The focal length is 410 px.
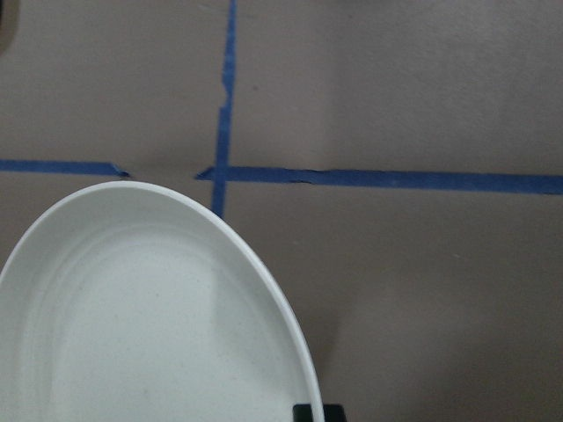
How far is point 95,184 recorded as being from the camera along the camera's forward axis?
304mm

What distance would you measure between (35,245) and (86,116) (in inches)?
5.44

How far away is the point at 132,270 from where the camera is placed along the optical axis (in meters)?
0.205

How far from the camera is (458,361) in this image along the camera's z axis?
21.6cm

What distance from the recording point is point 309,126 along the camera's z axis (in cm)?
25.5

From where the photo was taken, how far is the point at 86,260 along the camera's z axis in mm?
214

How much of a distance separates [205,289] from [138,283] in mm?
39

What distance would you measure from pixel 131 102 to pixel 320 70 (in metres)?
0.143

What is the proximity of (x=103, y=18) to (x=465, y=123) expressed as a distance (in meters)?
0.276

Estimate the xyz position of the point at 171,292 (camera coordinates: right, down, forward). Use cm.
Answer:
(-5.3, 4.0, 19.6)

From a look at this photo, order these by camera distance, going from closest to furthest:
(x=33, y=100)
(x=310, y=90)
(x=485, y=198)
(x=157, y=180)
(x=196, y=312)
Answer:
(x=196, y=312)
(x=485, y=198)
(x=310, y=90)
(x=157, y=180)
(x=33, y=100)

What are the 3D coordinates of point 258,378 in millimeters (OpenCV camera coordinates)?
(-11, 74, 178)

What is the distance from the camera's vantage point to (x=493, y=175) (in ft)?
0.725

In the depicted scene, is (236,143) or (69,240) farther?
(236,143)

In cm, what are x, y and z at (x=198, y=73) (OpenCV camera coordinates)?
(-5.9, -9.5, 28.4)

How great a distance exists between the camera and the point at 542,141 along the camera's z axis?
0.215 meters

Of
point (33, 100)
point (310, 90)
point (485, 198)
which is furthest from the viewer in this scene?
point (33, 100)

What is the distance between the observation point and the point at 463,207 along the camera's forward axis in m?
0.225

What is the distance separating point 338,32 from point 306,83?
0.120ft

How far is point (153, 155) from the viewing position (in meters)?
0.290

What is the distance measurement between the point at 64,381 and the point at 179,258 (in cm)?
10.5

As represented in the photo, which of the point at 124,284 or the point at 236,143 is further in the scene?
the point at 236,143

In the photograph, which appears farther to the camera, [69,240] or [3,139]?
[3,139]
